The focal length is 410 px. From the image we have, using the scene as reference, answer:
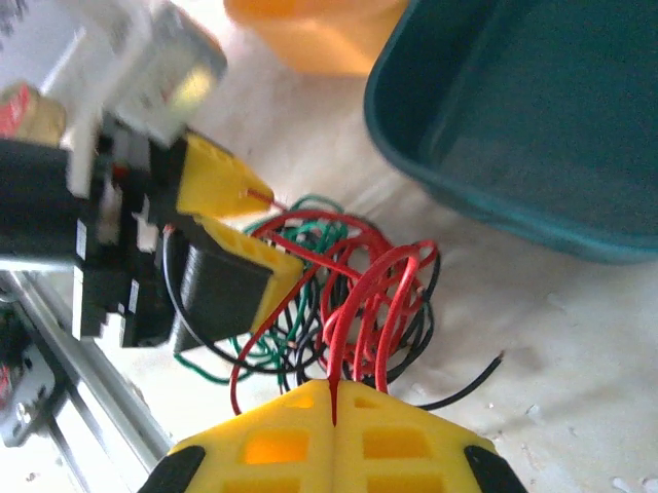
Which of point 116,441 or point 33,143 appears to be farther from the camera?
point 116,441

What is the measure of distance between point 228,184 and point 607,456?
0.745 feet

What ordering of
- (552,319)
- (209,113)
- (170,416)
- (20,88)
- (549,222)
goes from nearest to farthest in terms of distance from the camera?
(549,222) → (552,319) → (170,416) → (209,113) → (20,88)

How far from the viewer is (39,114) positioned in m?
0.430

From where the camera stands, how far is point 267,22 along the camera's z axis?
24.8 cm

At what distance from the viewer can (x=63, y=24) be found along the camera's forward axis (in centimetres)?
54.4

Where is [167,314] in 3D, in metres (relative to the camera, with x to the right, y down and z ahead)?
(-0.067, 0.027, 0.168)

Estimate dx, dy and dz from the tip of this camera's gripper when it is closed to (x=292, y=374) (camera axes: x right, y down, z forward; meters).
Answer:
(-0.022, 0.036, 0.140)

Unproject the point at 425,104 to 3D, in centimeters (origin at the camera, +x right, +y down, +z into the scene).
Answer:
(5.4, -8.3, 22.8)

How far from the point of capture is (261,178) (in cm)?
30.0

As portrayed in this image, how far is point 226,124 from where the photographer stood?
1.098 feet

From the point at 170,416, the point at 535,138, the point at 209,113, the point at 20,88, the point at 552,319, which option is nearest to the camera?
the point at 552,319

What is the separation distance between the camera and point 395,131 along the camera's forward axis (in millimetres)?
210

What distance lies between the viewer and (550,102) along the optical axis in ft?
0.725

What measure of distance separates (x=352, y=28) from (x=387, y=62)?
5.3 cm

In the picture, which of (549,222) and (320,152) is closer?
(549,222)

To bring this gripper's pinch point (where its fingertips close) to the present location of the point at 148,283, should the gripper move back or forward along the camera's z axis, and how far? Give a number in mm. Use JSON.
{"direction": "forward", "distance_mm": 62}

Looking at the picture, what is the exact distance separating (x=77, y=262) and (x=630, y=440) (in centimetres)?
23.5

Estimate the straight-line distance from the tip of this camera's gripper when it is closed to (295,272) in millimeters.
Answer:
96

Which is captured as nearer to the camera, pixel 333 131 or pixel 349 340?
pixel 349 340

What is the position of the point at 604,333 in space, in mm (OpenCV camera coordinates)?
(126, 38, 183)

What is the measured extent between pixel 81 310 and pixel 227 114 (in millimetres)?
230

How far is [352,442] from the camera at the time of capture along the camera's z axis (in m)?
0.065

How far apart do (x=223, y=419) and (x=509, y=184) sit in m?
0.220

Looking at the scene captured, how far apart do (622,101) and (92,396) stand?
1.298 ft

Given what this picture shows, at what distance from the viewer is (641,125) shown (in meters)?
0.199

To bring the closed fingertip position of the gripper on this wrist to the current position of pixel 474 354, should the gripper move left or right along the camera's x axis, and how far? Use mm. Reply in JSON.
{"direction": "right", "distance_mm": 73}
